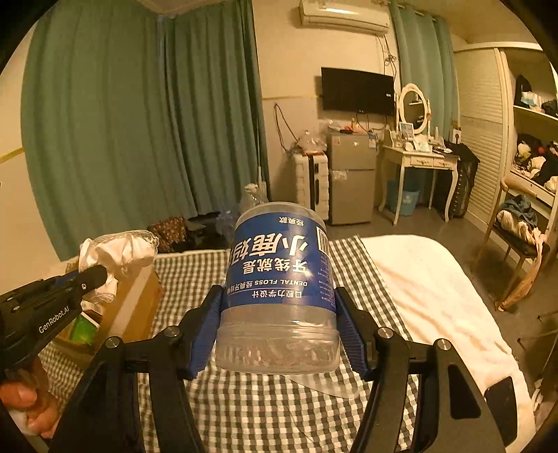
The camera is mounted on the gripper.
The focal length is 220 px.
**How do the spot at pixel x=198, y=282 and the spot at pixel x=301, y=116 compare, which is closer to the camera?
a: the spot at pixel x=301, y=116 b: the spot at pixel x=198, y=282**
b

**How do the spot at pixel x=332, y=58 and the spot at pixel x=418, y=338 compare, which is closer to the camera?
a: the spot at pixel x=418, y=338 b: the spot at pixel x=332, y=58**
a

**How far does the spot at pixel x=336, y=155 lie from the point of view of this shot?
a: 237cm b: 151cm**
b

